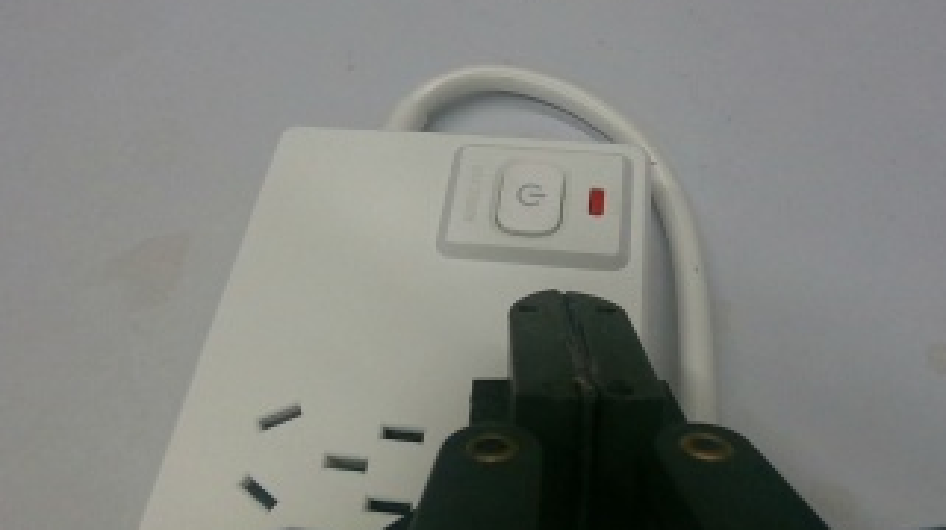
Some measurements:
Input: The power button: how wide?
Output: 13 mm
Input: depth of the small red light
A. 80 mm
B. 131 mm
C. 49 mm
Output: B. 131 mm
Input: Need depth of the power button from the camera.
A. 211 mm
B. 133 mm
Output: B. 133 mm
